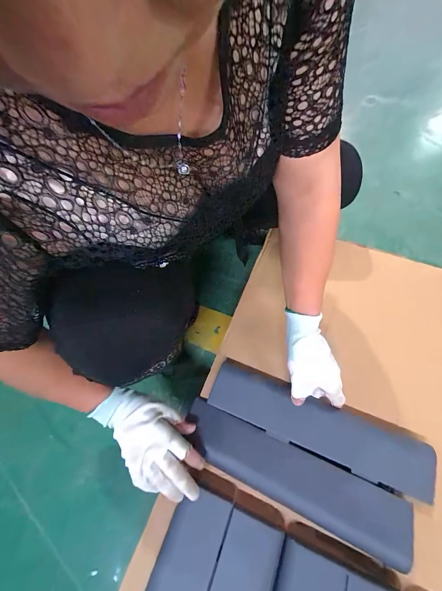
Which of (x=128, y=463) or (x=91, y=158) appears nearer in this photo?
(x=91, y=158)

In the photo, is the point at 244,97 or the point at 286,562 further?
the point at 286,562

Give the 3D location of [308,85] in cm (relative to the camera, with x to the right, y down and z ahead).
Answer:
(7.4, -17.8, 21.4)

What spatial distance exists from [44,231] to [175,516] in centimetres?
40.6

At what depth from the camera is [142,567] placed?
0.351 m

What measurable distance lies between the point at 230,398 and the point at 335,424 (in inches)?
6.58

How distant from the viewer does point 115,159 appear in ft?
0.601

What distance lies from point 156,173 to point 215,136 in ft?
0.182

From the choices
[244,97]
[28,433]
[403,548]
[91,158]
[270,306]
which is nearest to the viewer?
[91,158]

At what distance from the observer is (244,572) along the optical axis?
319mm

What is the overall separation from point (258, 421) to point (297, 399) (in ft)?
0.229

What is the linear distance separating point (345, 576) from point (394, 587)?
0.064 metres

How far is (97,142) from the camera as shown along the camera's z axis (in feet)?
0.558

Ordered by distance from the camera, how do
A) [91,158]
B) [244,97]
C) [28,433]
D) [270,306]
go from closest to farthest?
[91,158] → [244,97] → [270,306] → [28,433]

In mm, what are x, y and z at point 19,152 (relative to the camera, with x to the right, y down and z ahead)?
(-118, -83, 148)

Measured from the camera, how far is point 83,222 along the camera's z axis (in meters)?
0.183

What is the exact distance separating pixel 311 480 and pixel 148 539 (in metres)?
0.247

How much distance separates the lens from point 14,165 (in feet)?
0.484

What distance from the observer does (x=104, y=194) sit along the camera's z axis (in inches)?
7.32

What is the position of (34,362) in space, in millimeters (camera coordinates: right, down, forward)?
(-258, 94, 351)

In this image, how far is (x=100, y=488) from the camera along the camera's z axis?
1.610ft

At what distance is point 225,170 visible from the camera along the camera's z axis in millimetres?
223

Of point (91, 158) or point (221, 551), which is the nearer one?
point (91, 158)
